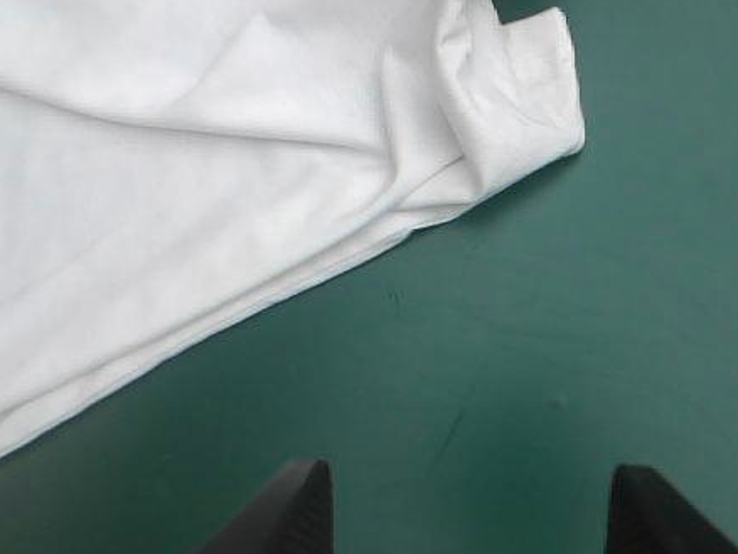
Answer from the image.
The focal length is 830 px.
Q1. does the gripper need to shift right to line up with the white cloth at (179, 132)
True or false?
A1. False

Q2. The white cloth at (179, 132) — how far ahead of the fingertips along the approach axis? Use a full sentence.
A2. The along-axis distance from the fingertips to the white cloth at (179, 132) works out to 24.3 centimeters.

